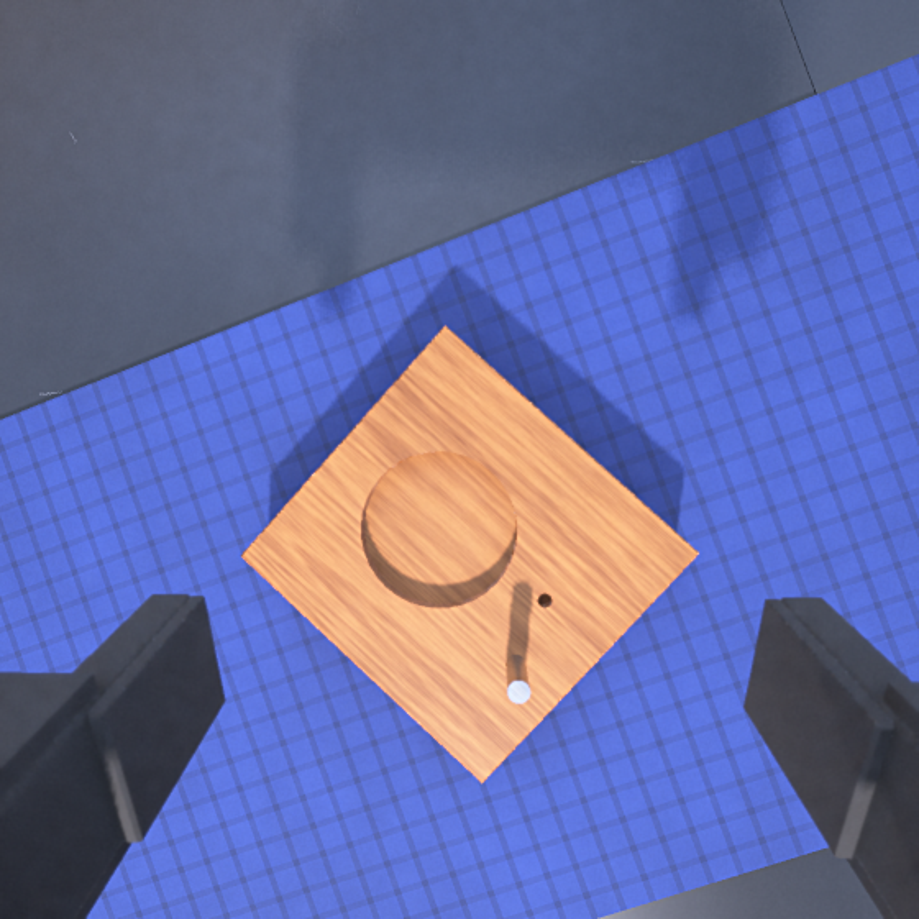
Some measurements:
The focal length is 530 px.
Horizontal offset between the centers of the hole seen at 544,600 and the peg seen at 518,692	20 millimeters
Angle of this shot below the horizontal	86°
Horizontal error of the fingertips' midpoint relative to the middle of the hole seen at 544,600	19 millimeters
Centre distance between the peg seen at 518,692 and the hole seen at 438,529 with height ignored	45 millimeters
